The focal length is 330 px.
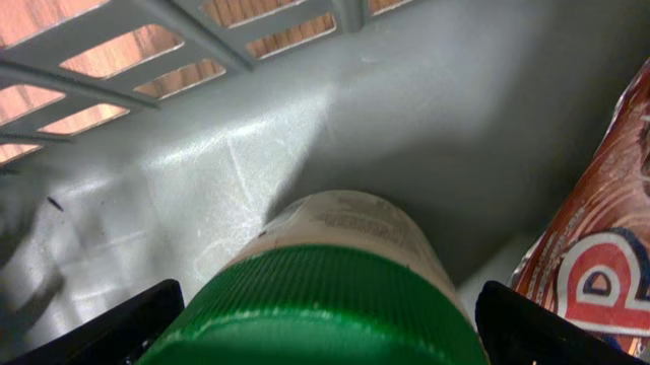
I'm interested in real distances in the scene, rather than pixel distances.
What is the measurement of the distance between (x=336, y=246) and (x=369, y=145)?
0.218ft

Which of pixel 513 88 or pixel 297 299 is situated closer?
pixel 297 299

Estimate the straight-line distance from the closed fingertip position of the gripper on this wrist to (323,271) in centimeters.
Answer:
4.7

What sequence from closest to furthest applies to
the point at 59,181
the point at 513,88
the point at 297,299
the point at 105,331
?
the point at 297,299, the point at 105,331, the point at 513,88, the point at 59,181

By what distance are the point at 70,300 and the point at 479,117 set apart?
186 mm

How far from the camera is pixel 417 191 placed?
0.121m

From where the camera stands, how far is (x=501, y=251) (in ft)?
0.395

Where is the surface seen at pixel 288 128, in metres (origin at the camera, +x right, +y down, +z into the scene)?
(-0.014, -0.020, 0.122)

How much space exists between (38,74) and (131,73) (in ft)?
0.063

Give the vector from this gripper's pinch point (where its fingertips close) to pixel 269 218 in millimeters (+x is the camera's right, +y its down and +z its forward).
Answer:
(-21, -20, 34)

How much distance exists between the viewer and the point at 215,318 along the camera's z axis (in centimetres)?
4.5

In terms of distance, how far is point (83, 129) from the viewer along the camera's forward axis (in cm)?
11.3

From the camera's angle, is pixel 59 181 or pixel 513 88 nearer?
pixel 513 88

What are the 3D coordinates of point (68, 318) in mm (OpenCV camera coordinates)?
(-116, 61, 146)

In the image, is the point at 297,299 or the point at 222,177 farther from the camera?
the point at 222,177

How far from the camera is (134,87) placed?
0.096 meters

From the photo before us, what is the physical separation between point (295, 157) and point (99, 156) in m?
0.079

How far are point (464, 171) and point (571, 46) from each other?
0.053 meters

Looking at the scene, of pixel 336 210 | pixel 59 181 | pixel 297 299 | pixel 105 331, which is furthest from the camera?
pixel 59 181

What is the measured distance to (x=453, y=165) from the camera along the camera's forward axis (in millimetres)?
118

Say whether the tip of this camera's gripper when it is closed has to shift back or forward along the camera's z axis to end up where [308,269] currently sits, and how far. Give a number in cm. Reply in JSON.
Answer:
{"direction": "back", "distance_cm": 4.2}

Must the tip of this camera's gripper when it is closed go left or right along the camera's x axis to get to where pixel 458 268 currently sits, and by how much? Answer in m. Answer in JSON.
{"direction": "right", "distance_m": 0.050}

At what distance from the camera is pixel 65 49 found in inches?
2.62

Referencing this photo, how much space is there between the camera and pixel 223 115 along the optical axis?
122 mm

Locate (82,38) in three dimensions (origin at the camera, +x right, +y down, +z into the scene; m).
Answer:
(-0.049, -0.029, 0.065)

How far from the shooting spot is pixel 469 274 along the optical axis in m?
0.123

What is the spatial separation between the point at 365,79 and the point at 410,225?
0.053 m
